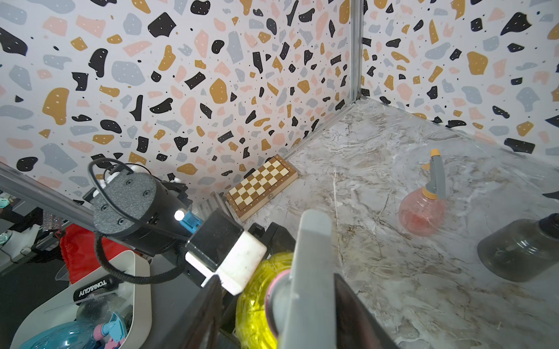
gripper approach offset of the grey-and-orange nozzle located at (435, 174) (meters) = 0.27
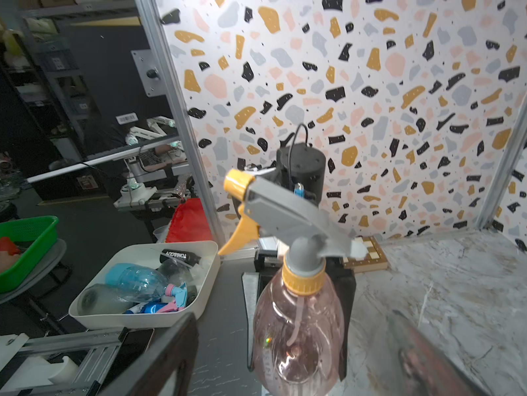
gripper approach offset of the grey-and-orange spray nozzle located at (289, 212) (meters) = 0.04
